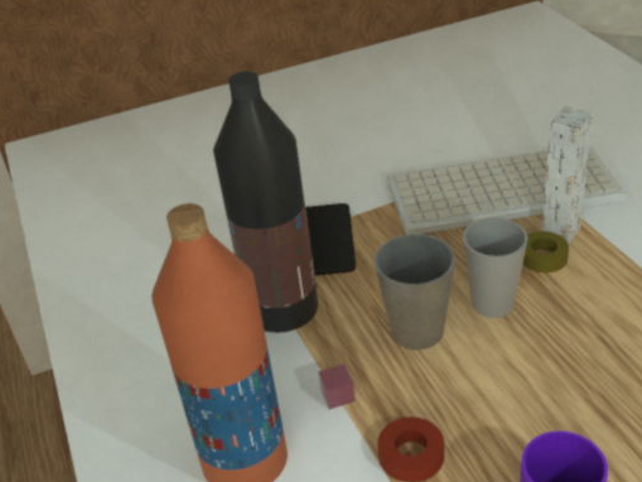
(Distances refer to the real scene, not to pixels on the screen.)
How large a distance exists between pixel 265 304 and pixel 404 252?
0.170 meters

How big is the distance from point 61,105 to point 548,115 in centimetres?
78.8

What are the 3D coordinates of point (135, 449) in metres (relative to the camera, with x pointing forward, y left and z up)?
(0.906, 0.193, -0.217)

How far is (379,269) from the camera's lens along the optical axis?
92.3 cm

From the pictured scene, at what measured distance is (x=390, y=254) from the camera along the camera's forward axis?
96.5 cm

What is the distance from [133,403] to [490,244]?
1.452 feet

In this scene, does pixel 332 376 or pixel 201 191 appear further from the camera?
pixel 201 191

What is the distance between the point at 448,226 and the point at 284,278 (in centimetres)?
27.3

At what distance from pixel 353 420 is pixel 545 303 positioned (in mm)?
279

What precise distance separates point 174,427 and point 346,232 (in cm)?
35.6

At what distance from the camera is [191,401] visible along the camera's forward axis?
77.5cm

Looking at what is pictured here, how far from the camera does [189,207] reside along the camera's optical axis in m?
0.697

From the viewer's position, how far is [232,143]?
34.46 inches

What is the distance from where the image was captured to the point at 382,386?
0.937 metres

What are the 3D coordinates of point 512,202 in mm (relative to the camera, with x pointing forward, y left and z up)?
(1144, -256, 51)

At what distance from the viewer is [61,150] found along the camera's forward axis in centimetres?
139.6

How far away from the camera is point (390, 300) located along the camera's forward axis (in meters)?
0.933

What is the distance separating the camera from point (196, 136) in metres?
1.390

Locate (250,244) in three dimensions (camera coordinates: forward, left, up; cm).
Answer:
(94.0, 7.7, -0.3)
